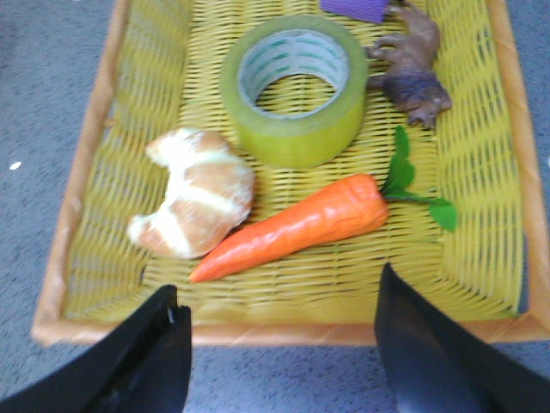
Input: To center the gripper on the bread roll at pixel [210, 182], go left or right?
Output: left
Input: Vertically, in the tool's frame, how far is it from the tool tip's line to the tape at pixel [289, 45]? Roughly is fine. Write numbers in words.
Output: up by sixty-five millimetres
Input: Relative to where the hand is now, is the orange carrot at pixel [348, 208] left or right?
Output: right
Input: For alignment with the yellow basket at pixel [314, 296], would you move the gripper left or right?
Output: right
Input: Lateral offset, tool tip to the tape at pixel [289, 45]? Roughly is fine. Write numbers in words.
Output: right by nine millimetres
